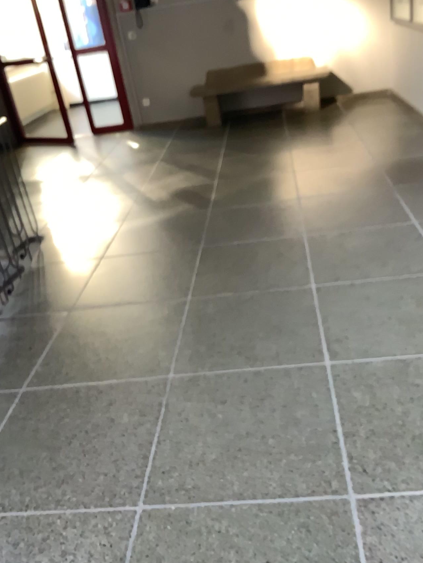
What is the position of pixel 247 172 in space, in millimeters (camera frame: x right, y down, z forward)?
(322, -974, 4767)

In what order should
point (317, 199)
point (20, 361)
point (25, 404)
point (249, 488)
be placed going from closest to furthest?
1. point (249, 488)
2. point (25, 404)
3. point (20, 361)
4. point (317, 199)

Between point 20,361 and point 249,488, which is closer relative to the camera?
point 249,488

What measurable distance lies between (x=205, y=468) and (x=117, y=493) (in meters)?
0.31

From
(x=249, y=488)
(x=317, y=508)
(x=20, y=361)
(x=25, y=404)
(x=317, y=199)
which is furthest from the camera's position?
(x=317, y=199)

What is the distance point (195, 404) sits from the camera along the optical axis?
7.24 ft

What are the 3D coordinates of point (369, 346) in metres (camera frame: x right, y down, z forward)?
(0.69, 0.28, 2.34)

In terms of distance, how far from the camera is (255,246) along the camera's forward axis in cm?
342

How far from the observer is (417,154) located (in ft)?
14.5

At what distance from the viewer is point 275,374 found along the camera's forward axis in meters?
2.28

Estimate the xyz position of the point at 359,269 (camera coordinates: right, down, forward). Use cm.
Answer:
(82, -7, 295)

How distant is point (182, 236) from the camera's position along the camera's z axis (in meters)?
3.76

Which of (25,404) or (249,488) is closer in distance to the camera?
(249,488)

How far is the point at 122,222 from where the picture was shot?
421 cm

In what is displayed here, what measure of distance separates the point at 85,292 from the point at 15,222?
0.78 metres

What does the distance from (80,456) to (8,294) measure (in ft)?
5.34

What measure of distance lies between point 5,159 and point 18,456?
226cm

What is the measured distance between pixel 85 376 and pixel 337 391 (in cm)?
114

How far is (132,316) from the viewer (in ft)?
9.53

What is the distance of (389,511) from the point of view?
1.63m

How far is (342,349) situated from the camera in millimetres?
2351

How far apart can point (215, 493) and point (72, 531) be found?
47 centimetres
